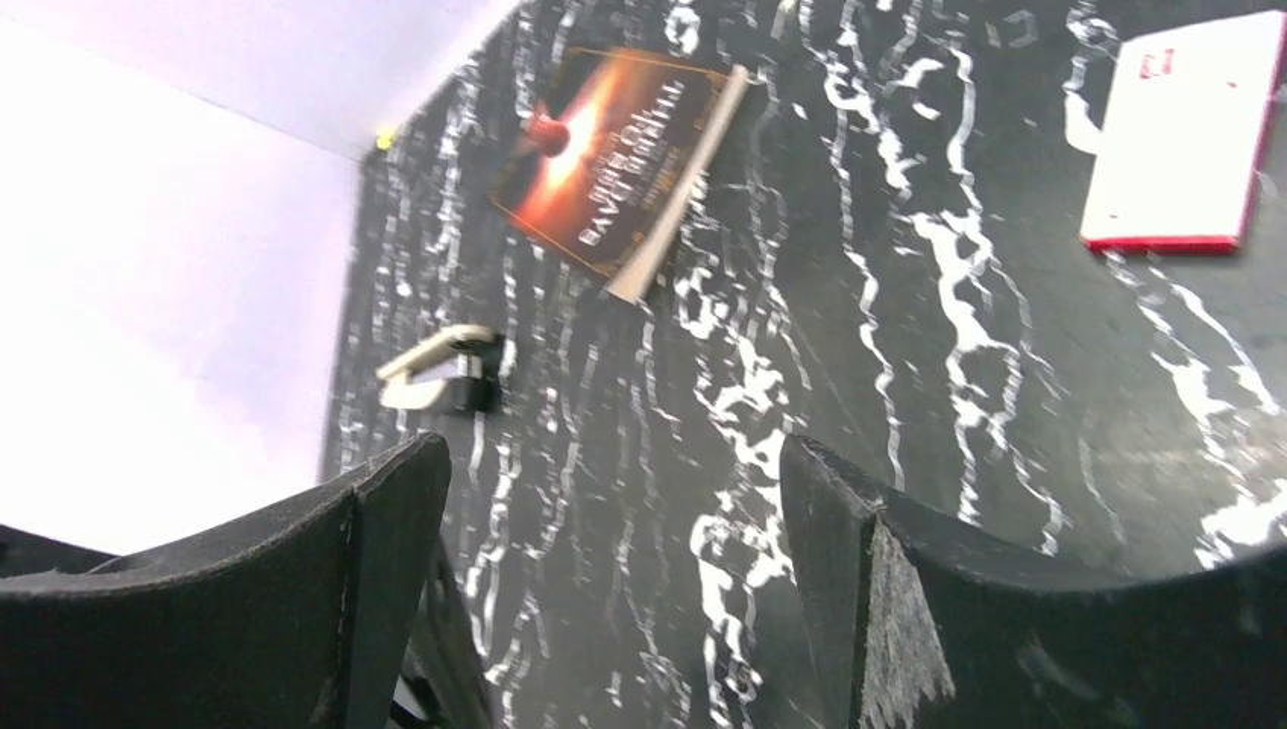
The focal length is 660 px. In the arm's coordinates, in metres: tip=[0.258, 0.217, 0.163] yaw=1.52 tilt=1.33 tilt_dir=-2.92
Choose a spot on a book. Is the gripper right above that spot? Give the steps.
Book: at (632, 113)
Going straight down, the gripper lands at: (916, 507)
Gap right in the image ≈ -0.143 m
Gap up in the image ≈ 0.264 m
Image right, in the arm's axes = (cos(yaw), sin(yaw)) = (cos(1.52), sin(1.52)) = (0.051, 0.999)
Image up, in the arm's axes = (-sin(yaw), cos(yaw)) = (-0.999, 0.051)
Move = gap right × image right + gap up × image up = -0.143 × (0.051, 0.999) + 0.264 × (-0.999, 0.051) = (-0.271, -0.129) m
Target = tip + move = (0.258, 0.217) + (-0.271, -0.129) = (-0.013, 0.088) m
Distance to move = √((-0.271)² + (-0.129)²) = 0.300 m
Lined up (within 0.02 m)? 0.300 ≥ 0.02, so no
